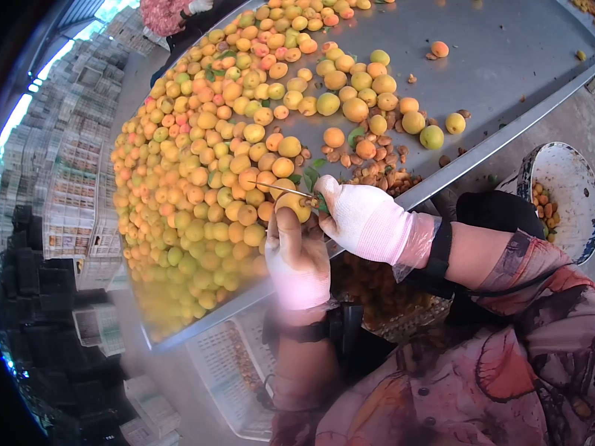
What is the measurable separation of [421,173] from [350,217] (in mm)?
212

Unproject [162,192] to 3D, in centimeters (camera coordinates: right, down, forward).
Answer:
(-36.7, -8.4, 53.9)

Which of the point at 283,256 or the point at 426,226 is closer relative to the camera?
the point at 426,226

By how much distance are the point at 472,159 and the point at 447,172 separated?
52 millimetres

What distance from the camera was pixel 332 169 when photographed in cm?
41.2

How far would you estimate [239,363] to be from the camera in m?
0.846

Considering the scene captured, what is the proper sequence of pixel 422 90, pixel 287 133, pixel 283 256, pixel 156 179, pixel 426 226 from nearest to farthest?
pixel 426 226 → pixel 283 256 → pixel 422 90 → pixel 287 133 → pixel 156 179

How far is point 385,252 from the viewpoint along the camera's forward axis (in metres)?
0.231

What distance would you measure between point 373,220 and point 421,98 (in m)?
0.322

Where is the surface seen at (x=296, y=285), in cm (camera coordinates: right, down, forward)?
(-0.2, 7.1, 25.4)

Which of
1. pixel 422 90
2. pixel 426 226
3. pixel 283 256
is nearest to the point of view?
pixel 426 226

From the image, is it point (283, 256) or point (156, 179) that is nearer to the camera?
point (283, 256)

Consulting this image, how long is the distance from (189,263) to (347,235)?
376 mm

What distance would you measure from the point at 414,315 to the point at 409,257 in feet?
1.414

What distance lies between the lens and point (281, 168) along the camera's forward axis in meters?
0.417

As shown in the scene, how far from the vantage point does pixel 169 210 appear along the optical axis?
533mm

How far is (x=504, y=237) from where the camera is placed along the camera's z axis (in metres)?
0.176

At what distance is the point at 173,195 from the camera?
0.510m

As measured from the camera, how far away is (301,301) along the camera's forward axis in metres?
0.254

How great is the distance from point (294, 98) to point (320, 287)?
1.250 feet

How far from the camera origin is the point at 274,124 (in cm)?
49.6

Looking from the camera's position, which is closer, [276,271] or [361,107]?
[276,271]

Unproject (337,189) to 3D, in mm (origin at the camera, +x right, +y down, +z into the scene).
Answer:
(42, -35, 238)
